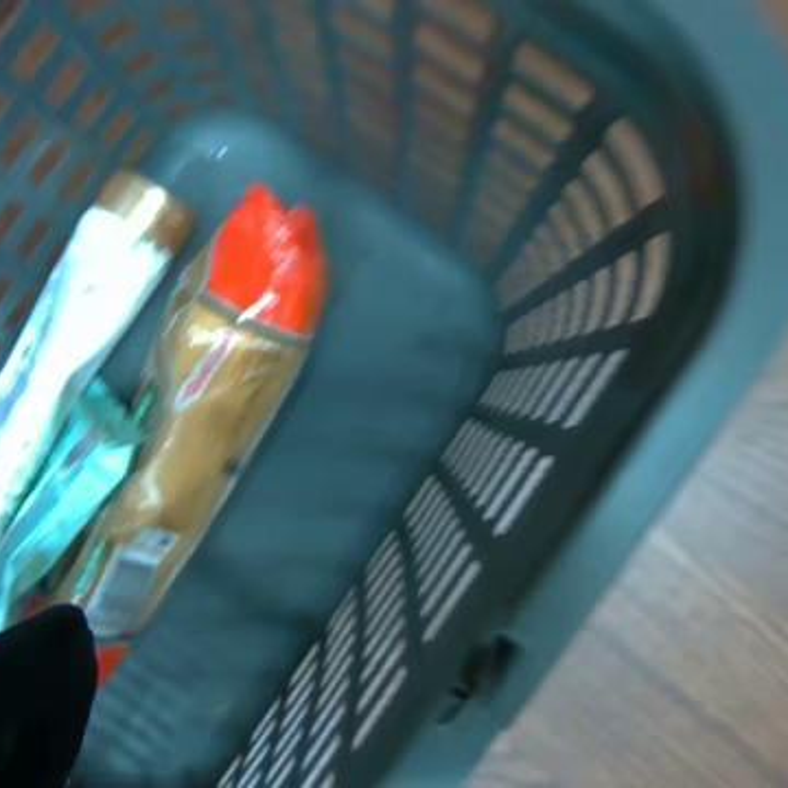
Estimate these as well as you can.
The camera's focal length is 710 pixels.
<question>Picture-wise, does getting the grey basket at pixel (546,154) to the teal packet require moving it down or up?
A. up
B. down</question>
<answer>B</answer>
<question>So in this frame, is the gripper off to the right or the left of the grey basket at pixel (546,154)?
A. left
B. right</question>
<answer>A</answer>
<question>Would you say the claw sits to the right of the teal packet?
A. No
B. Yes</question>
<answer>B</answer>
